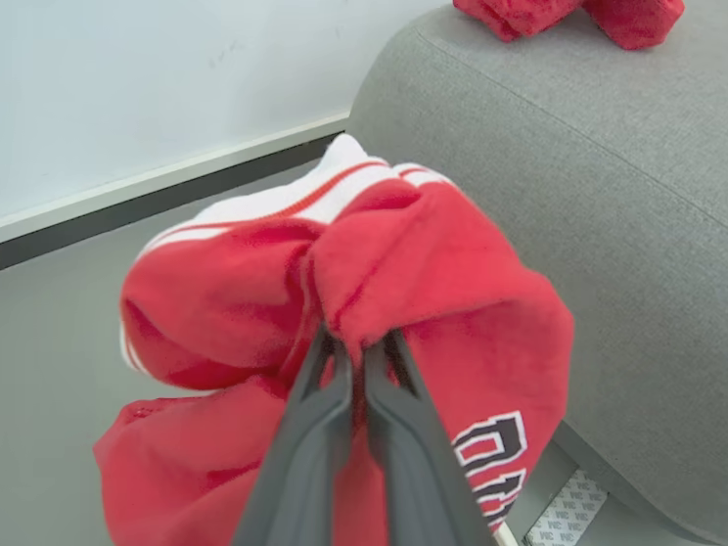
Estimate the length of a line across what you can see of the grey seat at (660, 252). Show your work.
True span ~ 41.8 cm
Opposite edges: (660, 46), (660, 519)
Span in the image = 519 - 46 = 473 px
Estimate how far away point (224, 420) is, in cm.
11.1
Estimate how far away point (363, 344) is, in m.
0.09
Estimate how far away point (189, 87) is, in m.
0.60
